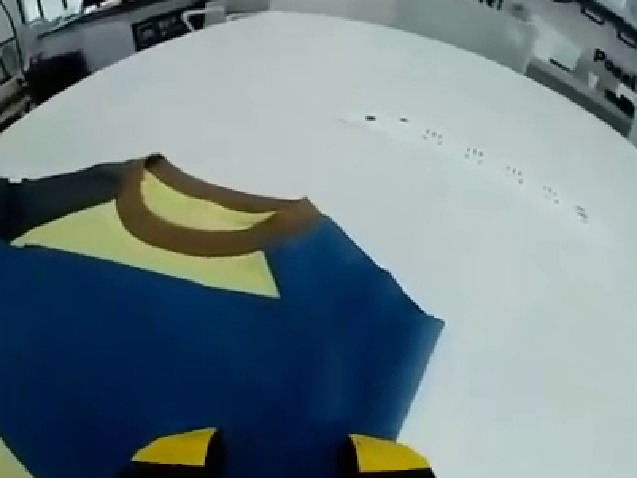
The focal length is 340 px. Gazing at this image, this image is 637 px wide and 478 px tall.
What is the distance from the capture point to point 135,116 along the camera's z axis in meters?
0.298

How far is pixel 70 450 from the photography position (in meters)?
0.091

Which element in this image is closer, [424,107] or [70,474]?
[70,474]

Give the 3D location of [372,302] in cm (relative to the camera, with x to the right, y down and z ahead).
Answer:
(2.7, 3.1, 16.1)

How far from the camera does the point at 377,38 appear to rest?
0.600 m

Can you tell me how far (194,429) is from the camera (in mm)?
110

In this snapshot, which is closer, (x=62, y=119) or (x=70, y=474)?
(x=70, y=474)

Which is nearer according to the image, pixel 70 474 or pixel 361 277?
pixel 70 474

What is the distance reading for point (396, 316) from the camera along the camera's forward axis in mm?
156

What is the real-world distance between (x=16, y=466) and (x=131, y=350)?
0.294ft

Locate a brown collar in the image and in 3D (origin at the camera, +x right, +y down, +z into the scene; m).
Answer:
(208, 223), at (-0.064, -0.010, 0.189)

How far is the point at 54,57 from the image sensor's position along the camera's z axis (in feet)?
5.274

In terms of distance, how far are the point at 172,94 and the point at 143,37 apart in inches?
70.19

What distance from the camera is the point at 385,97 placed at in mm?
354

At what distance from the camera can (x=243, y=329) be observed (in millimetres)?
144

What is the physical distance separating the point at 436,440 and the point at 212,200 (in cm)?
18.3

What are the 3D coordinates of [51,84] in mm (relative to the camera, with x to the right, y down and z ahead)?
(-1963, -1299, 1772)

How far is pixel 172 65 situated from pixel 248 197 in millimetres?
361
